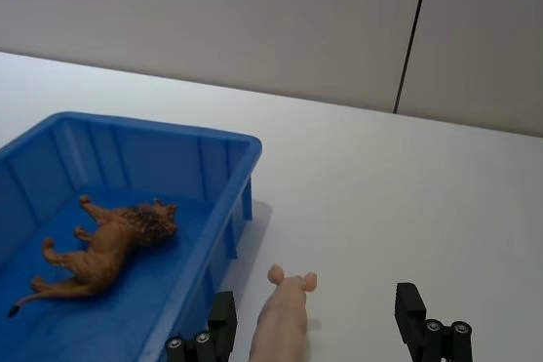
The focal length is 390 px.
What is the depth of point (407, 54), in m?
0.492
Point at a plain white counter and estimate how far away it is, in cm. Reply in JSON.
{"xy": [433, 211], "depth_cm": 37.4}
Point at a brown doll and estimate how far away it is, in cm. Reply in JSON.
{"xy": [106, 244], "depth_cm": 26.6}
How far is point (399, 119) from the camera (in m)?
0.517
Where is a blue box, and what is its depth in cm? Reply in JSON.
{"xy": [141, 127], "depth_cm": 31.1}
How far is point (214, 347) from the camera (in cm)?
14.7
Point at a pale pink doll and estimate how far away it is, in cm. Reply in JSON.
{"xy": [282, 322], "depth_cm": 20.7}
